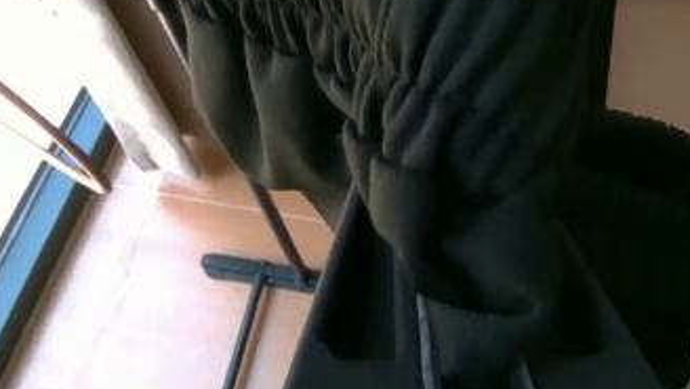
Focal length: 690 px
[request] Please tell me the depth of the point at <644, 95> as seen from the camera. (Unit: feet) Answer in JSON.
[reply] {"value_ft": 4.5}
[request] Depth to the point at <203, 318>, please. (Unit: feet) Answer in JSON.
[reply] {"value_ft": 4.1}
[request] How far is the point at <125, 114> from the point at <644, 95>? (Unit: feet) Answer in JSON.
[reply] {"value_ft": 3.4}
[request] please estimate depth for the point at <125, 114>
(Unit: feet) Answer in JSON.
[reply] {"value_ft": 4.3}
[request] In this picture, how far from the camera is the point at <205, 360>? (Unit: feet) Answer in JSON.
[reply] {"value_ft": 4.0}
